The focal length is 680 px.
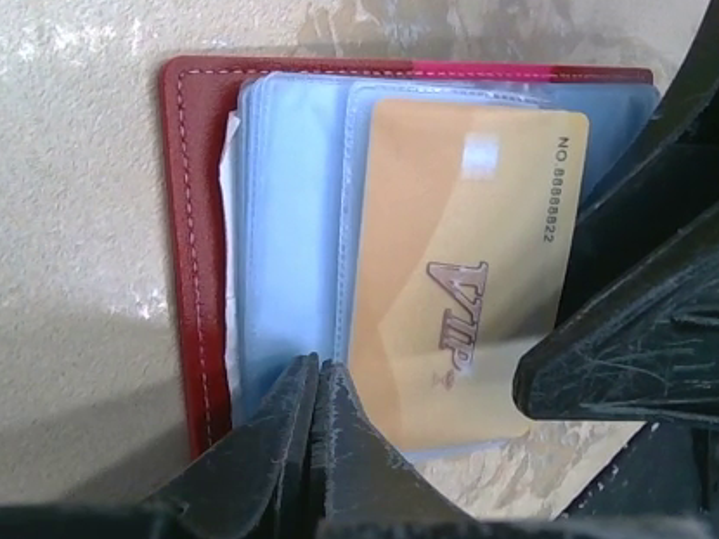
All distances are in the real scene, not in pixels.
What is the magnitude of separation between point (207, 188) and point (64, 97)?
0.102 ft

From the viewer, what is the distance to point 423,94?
0.14m

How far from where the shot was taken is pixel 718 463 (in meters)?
0.38

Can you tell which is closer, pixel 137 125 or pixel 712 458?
pixel 137 125

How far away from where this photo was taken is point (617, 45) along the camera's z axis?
0.26 meters

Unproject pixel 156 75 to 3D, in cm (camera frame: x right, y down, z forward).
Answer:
(-3.8, -3.7, 12.7)

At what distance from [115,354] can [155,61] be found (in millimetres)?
56

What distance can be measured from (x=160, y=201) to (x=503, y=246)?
0.250 ft

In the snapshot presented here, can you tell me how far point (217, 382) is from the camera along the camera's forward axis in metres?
0.14

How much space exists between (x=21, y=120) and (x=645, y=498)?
31.9cm

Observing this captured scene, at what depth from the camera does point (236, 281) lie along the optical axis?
14.0 cm

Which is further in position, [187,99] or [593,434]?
[593,434]

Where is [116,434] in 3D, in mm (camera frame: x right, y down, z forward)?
(-47, 32, 130)

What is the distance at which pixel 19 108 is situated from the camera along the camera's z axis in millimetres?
110

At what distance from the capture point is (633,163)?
6.50 inches

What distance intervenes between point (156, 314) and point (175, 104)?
4.1 centimetres

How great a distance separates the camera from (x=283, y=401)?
0.12m

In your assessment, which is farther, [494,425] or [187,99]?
[494,425]

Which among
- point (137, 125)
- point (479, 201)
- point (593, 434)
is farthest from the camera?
point (593, 434)

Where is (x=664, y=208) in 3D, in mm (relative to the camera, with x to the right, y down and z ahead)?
(75, -15, 166)

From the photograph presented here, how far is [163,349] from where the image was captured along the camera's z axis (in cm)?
13.5

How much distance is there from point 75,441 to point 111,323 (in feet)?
0.07

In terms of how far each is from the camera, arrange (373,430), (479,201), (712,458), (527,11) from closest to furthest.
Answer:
(373,430)
(479,201)
(527,11)
(712,458)
